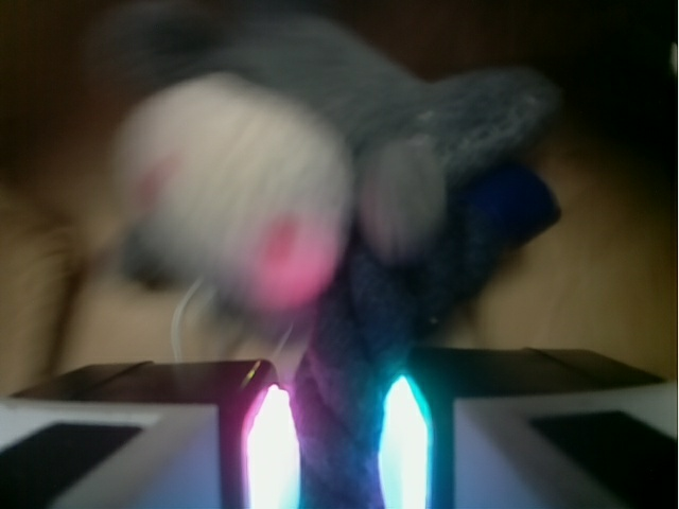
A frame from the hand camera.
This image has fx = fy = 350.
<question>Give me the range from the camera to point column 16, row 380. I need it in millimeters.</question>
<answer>85 millimetres.</answer>
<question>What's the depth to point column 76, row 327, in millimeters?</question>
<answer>87 millimetres.</answer>
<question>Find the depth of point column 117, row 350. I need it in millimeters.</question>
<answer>85 millimetres.</answer>
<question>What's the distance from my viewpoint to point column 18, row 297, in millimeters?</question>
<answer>90 millimetres.</answer>
